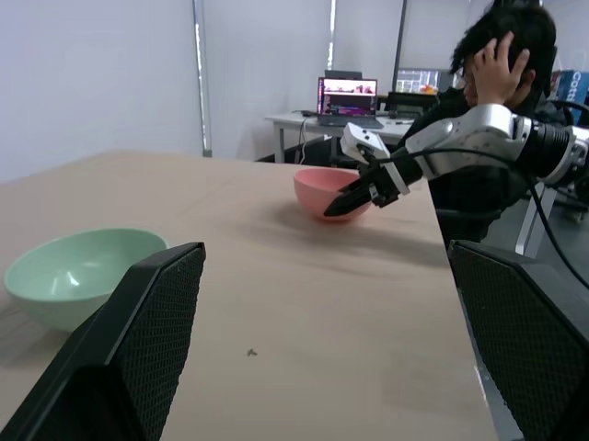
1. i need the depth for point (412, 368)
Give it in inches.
10.8 inches.
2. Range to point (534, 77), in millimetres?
854 millimetres.
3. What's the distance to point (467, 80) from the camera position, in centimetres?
85.9 centimetres.
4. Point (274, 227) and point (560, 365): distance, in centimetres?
44.9 centimetres.
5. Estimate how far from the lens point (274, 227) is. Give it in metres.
0.505 metres.
